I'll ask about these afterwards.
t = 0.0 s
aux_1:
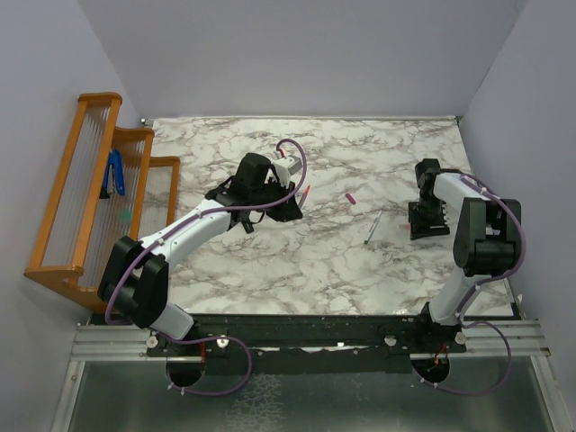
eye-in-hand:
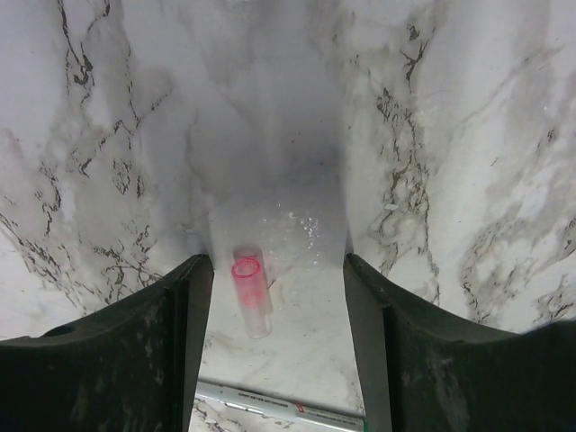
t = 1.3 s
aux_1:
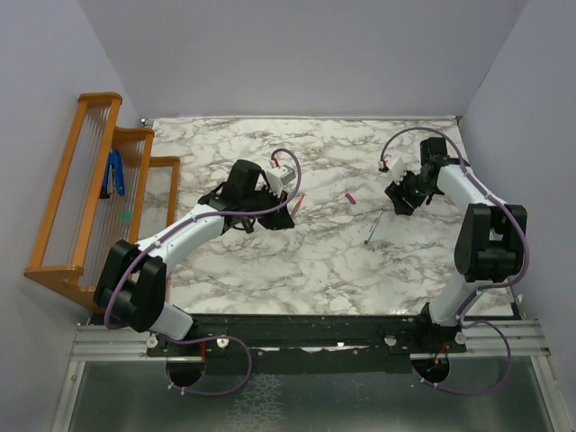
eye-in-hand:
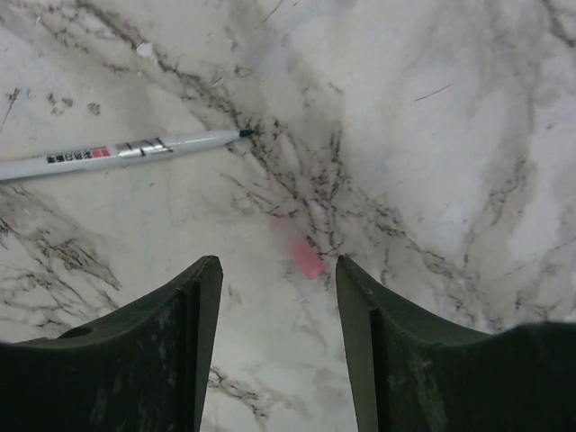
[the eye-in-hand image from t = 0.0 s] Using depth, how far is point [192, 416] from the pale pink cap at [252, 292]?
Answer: 12.3 cm or so.
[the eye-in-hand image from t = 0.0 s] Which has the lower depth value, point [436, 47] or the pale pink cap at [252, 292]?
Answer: It's point [436, 47].
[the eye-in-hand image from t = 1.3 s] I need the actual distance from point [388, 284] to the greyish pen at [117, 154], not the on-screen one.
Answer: Just about 16.7 cm.
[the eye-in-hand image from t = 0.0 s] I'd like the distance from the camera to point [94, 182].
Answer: It's roughly 13.1 cm from the lens.
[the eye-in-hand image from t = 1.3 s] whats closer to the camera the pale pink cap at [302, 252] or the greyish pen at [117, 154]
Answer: That's the greyish pen.
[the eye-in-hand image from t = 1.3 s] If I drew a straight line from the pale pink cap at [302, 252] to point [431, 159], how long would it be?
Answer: Around 8.6 cm.
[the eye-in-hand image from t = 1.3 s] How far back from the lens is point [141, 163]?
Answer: Looks like 17.7 cm.
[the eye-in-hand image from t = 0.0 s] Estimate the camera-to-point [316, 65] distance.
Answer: Approximately 10.7 cm.
